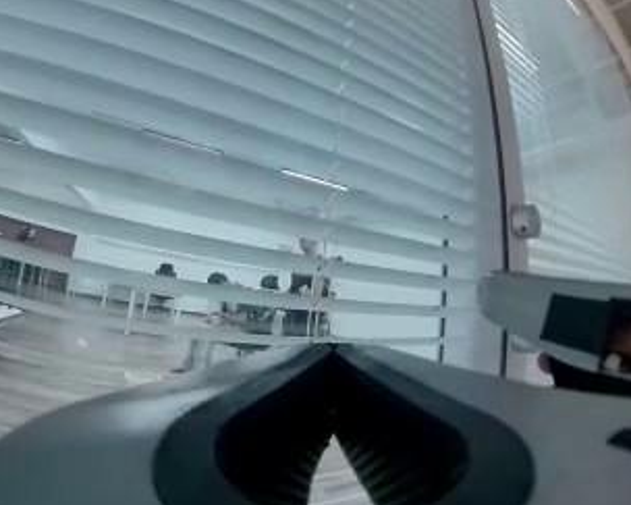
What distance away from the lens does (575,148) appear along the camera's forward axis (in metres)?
0.44

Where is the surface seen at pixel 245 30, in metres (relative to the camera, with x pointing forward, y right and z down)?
(0.185, -0.052, -0.157)

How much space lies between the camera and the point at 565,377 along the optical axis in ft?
0.32

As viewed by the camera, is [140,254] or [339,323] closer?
[140,254]

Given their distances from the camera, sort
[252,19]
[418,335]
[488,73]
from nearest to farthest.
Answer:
[252,19] → [418,335] → [488,73]

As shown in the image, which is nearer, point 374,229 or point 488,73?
point 374,229

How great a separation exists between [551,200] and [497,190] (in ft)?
0.64

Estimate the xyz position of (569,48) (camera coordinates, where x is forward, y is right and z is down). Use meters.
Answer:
(0.528, 0.636, -0.471)

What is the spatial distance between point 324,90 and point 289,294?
0.488ft

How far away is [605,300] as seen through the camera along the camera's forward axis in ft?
0.26

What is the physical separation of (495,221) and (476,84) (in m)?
0.16

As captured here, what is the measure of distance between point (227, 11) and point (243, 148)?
0.357 ft

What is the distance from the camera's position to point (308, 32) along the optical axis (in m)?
0.21

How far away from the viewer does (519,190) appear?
260 mm

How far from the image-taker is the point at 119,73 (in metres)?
0.15

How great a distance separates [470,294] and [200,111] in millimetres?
258

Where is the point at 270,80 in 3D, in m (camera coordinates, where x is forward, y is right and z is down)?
(0.194, -0.032, -0.118)

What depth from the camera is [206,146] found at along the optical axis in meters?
0.17

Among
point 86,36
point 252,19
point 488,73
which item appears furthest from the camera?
point 488,73

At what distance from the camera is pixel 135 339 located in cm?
15.7

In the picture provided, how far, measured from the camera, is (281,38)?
0.20 metres

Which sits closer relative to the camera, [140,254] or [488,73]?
[140,254]
